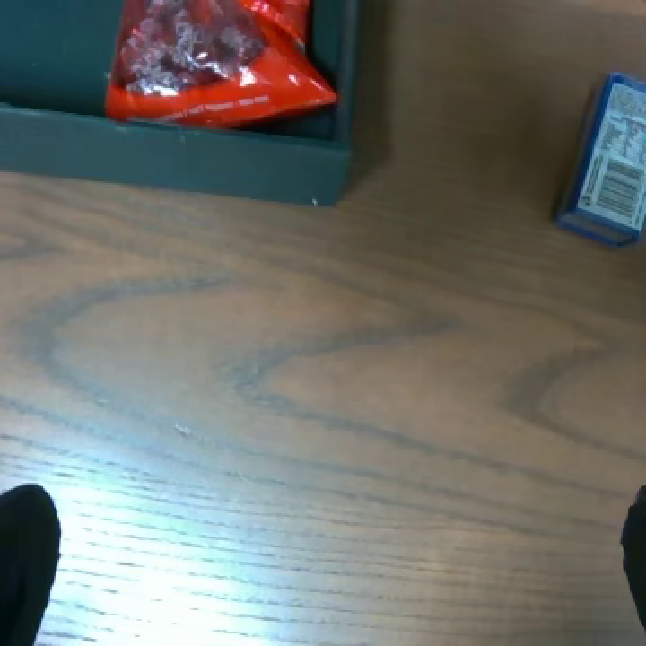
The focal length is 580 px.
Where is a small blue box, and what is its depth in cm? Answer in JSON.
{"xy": [605, 207], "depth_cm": 28.0}
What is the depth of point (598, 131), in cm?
28.3
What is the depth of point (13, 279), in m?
0.27
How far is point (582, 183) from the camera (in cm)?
28.0
